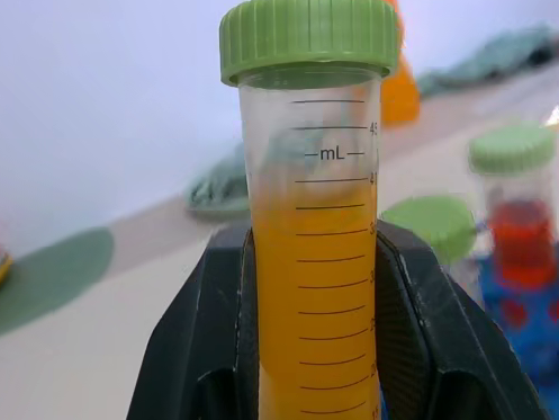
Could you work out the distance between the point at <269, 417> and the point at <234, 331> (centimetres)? It comes to 3.9cm.
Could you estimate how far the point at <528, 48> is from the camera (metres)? Somewhere near 0.658m.
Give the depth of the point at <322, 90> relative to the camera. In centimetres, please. Around 7.5cm.
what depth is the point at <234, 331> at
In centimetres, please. Approximately 6.3cm.
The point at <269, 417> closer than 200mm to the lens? yes
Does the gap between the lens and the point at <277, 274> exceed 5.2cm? yes
